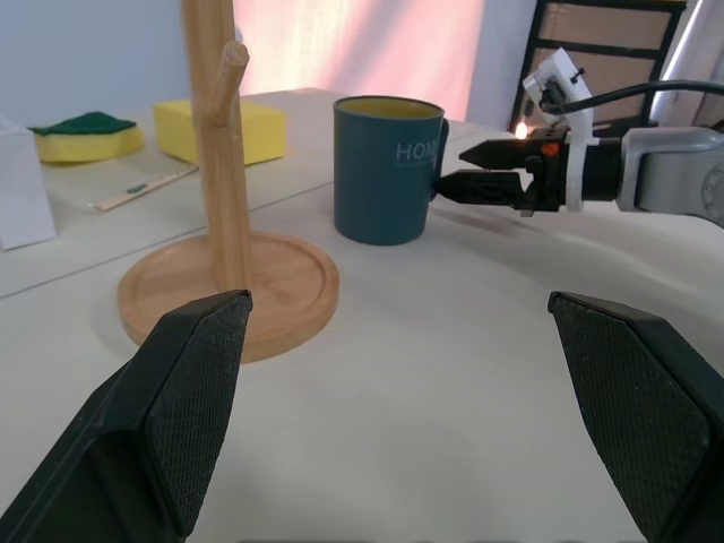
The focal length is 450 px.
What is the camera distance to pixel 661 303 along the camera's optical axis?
0.311 m

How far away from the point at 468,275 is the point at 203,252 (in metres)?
0.193

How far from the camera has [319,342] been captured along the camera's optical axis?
260 mm

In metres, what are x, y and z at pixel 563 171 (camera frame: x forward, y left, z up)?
(0.340, -0.153, 0.078)

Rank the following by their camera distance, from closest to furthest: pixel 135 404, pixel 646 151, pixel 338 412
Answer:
1. pixel 135 404
2. pixel 338 412
3. pixel 646 151

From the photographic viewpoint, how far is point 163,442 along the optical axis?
0.062 metres

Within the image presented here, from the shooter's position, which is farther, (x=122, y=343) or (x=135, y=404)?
(x=122, y=343)

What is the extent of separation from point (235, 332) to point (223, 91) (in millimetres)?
142

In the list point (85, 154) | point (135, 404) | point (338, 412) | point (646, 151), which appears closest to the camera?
point (135, 404)

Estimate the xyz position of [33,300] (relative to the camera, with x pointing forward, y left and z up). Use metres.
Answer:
(0.275, 0.205, -0.017)

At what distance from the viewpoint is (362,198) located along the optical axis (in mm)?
343

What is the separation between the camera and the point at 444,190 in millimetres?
386

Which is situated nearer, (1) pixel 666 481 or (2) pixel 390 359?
(1) pixel 666 481

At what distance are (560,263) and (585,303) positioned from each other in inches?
11.39

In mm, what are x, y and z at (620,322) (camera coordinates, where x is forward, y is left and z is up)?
(77, -45, -9)

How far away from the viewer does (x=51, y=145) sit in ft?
1.473

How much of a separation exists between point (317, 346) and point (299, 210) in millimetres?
188

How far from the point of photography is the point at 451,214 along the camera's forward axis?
42.4cm

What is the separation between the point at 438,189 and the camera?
15.25 inches

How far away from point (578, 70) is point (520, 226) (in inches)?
5.34

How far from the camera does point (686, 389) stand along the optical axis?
0.062 m

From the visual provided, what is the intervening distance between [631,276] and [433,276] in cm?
15.6
